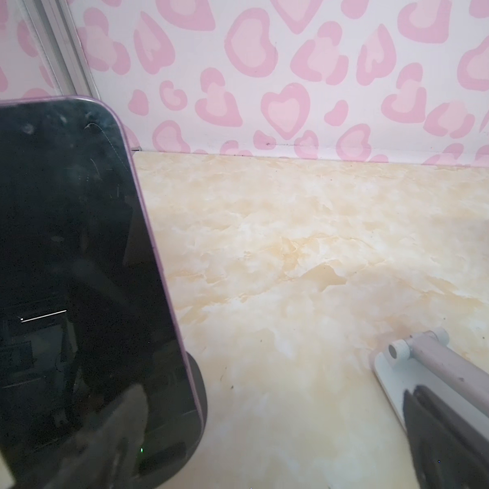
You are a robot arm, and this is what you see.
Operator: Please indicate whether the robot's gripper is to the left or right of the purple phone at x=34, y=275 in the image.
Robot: right
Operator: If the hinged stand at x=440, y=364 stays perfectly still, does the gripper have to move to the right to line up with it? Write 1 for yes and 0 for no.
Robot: 1
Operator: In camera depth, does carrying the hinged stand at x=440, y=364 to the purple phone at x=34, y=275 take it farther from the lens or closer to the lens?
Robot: closer
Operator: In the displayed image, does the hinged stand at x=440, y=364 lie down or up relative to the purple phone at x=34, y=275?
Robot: down
